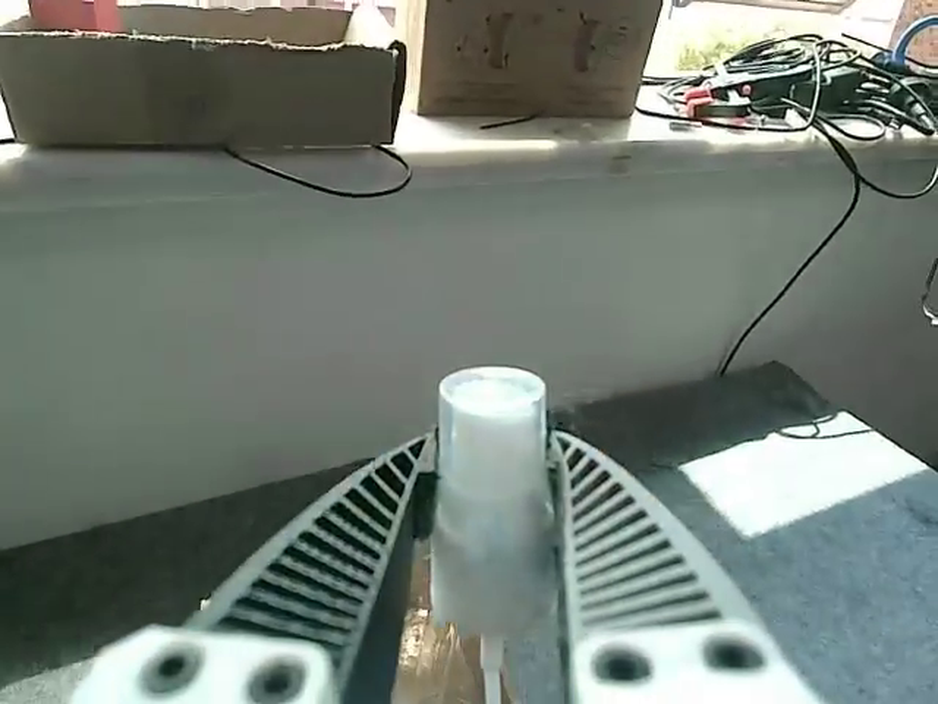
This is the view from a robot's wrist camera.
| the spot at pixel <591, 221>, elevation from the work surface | 19.3 cm. |
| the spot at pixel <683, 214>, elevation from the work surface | 19.2 cm. |
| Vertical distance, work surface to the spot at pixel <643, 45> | 31.8 cm. |
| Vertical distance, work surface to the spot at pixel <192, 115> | 28.5 cm. |
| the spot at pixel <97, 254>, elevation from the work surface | 20.1 cm. |
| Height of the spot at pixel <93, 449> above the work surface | 6.6 cm. |
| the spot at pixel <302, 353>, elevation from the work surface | 11.3 cm. |
